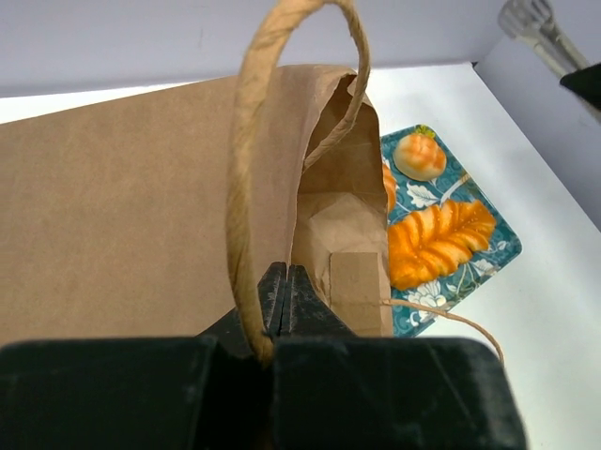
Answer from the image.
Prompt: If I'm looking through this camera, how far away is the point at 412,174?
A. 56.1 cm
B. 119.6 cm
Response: A. 56.1 cm

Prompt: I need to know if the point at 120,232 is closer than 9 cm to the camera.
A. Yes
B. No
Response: B. No

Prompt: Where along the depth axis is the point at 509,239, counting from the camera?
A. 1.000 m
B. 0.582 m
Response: B. 0.582 m

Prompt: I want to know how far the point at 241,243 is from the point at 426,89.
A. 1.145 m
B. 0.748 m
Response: B. 0.748 m

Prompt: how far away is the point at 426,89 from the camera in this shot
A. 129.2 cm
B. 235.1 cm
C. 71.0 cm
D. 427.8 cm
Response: C. 71.0 cm

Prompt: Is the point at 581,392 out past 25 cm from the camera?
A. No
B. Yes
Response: B. Yes

